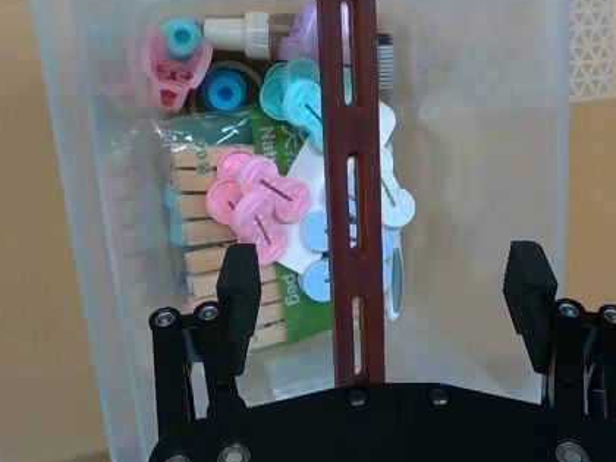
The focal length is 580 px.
Measured from the camera, the closer of point (x=292, y=297) and point (x=360, y=414) is point (x=360, y=414).
Point (x=282, y=46) lies at roughly 32.6cm from the camera.
The picture puts point (x=263, y=62) at a depth of 34.0cm.
The estimated depth of point (x=283, y=37) from the camera is 32.6cm.
In this image, the depth of point (x=176, y=160) is roughly 32.9cm.
From the lens, point (x=13, y=2) is about 31.7cm away.
The straight-line distance between point (x=176, y=160) and point (x=282, y=46) is 8.9cm.
